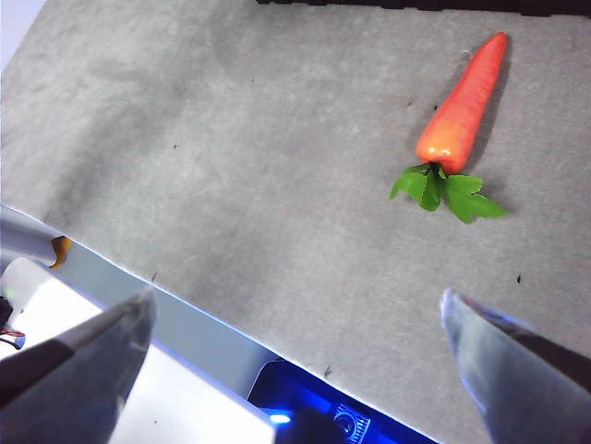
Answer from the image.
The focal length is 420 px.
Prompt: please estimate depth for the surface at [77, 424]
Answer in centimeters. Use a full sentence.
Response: From the viewpoint of this photo, the surface at [77, 424] is 9.1 centimetres away.

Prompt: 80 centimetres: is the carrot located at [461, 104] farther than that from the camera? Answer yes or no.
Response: No

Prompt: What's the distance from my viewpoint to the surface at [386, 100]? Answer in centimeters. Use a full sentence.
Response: From where the picture was taken, the surface at [386, 100] is about 40.1 centimetres away.

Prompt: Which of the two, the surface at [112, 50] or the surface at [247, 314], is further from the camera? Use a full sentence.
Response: Depth comparison of the surface at [112, 50] and the surface at [247, 314]: the farther is the surface at [112, 50].

